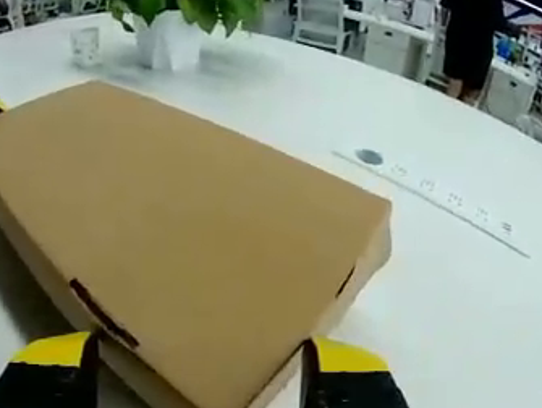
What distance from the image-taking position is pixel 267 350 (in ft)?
0.346

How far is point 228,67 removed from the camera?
70.3cm

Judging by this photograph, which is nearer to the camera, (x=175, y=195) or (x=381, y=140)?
(x=175, y=195)

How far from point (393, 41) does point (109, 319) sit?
10.372ft

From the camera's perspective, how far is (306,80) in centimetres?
70.1

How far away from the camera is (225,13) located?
583 millimetres

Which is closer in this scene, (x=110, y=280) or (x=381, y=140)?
(x=110, y=280)

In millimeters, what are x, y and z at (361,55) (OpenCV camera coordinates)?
(964, -1432, 3123)

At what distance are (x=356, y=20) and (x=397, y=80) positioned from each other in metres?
2.613

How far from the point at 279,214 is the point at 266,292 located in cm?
4.5

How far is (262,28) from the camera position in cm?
464.7

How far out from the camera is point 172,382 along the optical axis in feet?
0.296

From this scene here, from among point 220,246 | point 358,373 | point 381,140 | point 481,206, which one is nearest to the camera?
point 358,373

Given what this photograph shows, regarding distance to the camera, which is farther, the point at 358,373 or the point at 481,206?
the point at 481,206

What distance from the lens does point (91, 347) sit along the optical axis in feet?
0.294

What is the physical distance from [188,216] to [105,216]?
1.52 inches

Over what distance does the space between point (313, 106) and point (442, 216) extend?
11.89 inches

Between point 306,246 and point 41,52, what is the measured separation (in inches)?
38.60

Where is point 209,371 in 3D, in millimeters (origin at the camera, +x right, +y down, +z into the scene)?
(-17, 52, 96)

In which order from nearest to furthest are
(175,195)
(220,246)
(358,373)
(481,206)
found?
1. (358,373)
2. (220,246)
3. (175,195)
4. (481,206)

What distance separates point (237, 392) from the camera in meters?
0.092

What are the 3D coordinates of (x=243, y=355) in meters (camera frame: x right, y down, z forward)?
(-0.007, 0.049, 0.103)

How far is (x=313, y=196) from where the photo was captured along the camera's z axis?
0.575 feet
